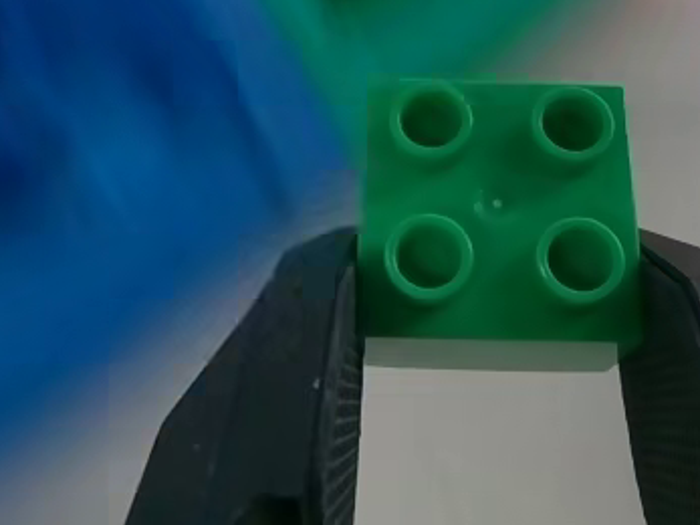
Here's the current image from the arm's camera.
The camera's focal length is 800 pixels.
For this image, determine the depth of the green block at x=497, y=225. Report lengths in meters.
0.093 m
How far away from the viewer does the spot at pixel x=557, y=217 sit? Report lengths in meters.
0.092 m
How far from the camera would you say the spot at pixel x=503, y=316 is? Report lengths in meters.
0.088 m
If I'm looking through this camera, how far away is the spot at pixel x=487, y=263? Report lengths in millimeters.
91 mm
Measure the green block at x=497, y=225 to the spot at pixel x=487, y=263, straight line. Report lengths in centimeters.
0.5 cm
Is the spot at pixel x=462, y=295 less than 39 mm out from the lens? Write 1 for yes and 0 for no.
0
